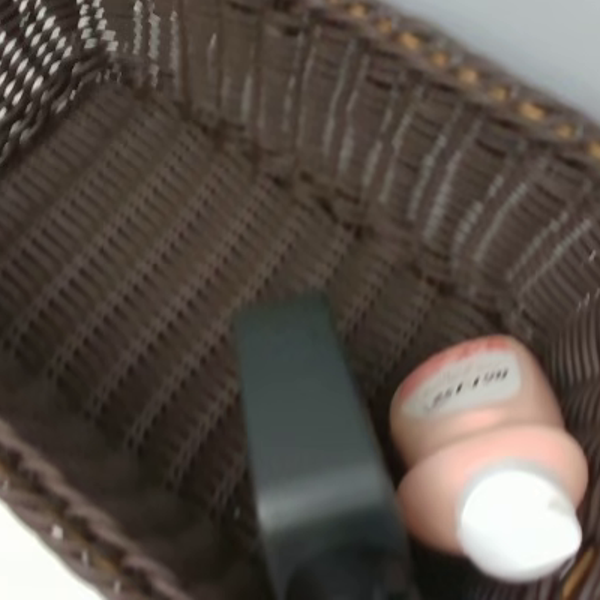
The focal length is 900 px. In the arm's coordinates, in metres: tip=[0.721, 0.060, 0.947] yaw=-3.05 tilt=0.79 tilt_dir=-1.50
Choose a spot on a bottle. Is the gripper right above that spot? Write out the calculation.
Bottle: at (497, 479)
Where the gripper would land: (307, 544)
Error right in the image ≈ 0.043 m
Error up in the image ≈ 0.014 m
Image right, in the arm's axes = (cos(yaw), sin(yaw)) = (cos(-3.05), sin(-3.05)) = (-0.996, -0.091)
Image up, in the arm's axes = (-sin(yaw), cos(yaw)) = (0.091, -0.996)
Move = error right × image right + error up × image up = 0.043 × (-0.996, -0.091) + 0.014 × (0.091, -0.996) = (-0.042, -0.018) m
Goal = tip + move = (0.721, 0.060) + (-0.042, -0.018) = (0.679, 0.042) m
Length of the move = √((-0.042)² + (-0.018)²) = 0.046 m
Lined up (within 0.02 m)? 0.046 ≥ 0.02, so no
